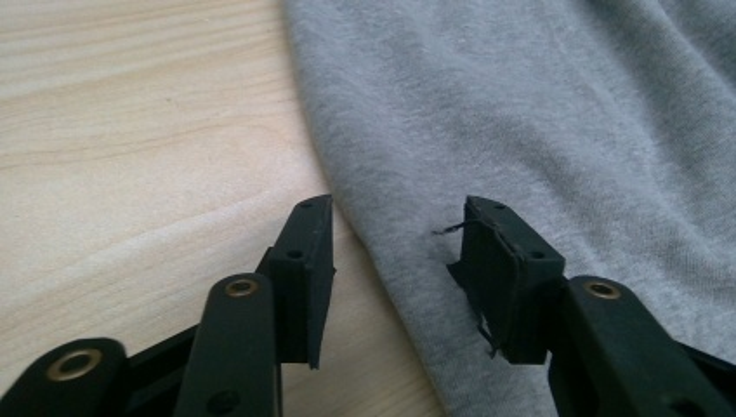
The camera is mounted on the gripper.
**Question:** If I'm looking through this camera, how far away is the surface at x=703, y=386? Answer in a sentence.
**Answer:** That's 4.9 cm.

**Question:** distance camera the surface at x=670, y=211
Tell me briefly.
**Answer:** Estimated at 11.5 cm.

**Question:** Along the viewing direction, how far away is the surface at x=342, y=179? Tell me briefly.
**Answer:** Close to 10.1 cm.

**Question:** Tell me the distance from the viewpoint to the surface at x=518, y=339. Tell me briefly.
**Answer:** Looks like 7.3 cm.

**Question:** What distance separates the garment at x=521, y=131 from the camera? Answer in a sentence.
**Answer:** Its depth is about 11.6 cm.

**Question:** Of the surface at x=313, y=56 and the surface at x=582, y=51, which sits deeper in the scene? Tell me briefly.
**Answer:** The surface at x=582, y=51.

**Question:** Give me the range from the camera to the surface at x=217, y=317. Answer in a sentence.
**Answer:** It's roughly 6.1 cm from the lens.

